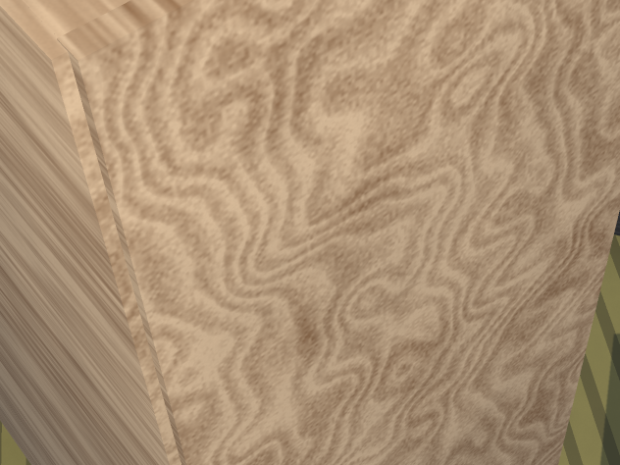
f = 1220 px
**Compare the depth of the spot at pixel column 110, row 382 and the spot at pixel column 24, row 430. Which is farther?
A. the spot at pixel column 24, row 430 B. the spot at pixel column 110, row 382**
A

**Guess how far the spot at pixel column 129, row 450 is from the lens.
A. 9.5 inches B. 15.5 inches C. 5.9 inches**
B

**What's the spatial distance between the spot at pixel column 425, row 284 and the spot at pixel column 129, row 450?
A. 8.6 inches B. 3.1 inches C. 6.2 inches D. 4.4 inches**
D

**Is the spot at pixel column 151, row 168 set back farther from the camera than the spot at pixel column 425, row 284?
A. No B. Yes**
A

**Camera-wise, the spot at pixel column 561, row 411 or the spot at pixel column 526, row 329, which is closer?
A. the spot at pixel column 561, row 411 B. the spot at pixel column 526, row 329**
B

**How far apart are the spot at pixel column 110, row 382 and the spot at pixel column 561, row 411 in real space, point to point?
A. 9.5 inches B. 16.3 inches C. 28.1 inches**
A

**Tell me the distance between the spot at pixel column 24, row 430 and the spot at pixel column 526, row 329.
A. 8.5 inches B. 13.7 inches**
B

